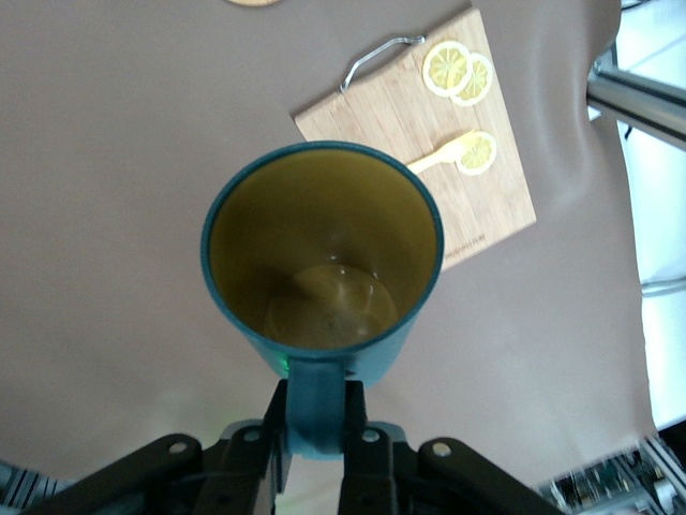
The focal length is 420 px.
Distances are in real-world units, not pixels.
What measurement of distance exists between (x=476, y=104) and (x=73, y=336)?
0.670 m

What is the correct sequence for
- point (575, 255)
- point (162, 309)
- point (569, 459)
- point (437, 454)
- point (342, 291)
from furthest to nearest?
point (569, 459) > point (575, 255) > point (162, 309) > point (342, 291) > point (437, 454)

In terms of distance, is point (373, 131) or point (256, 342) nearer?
point (256, 342)

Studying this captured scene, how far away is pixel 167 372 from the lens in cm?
71.7

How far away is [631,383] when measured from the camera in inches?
41.20

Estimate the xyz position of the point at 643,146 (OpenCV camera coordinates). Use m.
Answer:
(0.447, -0.174, 0.619)

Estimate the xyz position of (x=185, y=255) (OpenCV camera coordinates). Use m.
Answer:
(-0.227, -0.009, 0.588)

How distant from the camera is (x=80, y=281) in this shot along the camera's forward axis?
578mm

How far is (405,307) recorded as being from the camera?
197 millimetres

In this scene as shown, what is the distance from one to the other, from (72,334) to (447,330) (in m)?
0.631

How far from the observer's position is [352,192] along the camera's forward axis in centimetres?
18.2

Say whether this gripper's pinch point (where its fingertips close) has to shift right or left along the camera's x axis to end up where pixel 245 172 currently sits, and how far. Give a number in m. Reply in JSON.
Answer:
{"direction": "left", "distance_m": 0.028}

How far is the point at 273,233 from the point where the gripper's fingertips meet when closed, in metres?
0.086

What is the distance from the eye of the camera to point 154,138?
486 millimetres

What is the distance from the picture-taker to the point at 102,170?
0.495 meters

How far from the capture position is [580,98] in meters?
0.545

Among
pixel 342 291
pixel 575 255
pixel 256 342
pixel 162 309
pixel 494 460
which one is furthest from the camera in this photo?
pixel 494 460

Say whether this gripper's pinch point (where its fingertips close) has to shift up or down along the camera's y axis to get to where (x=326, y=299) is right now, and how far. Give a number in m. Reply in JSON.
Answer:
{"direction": "up", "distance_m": 0.041}

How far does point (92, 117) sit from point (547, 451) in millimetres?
1330

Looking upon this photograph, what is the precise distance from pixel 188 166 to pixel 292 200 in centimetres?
38.0

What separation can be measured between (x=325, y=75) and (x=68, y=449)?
82.1 centimetres

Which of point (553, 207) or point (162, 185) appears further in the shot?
point (553, 207)

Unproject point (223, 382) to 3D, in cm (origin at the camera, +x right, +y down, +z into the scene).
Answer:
(-22.5, 22.0, 75.8)

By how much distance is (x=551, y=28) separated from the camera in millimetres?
493

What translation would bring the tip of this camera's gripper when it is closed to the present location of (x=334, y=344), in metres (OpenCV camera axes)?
(0.004, -0.019, 0.053)

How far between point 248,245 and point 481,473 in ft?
0.420

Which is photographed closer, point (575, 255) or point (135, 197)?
point (135, 197)
